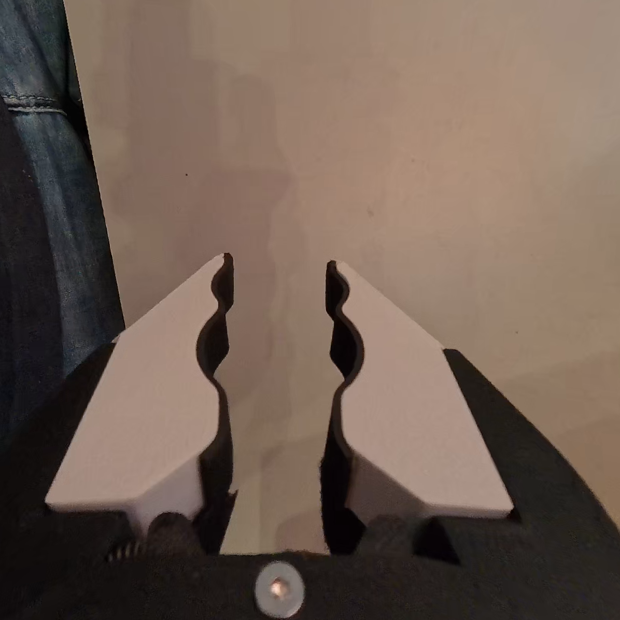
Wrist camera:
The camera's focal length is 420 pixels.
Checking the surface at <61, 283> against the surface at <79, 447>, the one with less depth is the surface at <79, 447>.
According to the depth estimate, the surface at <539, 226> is 10.6 inches from the camera.
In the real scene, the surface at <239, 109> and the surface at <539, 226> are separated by 7.8 inches, point to point.
